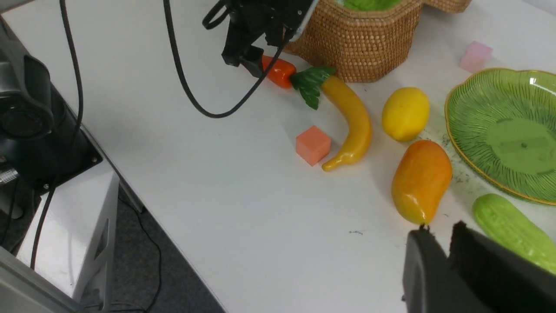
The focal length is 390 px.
Pick the farther one: the surface at (183, 24) or the surface at (212, 193). The surface at (183, 24)
please estimate depth for the surface at (184, 148)
Roughly is fine. 584mm
Checking: how far is the surface at (381, 194) from the surface at (88, 169)? Roughly is fine. 419mm
Which is farther out, the surface at (88, 169) or the surface at (348, 288)? The surface at (88, 169)
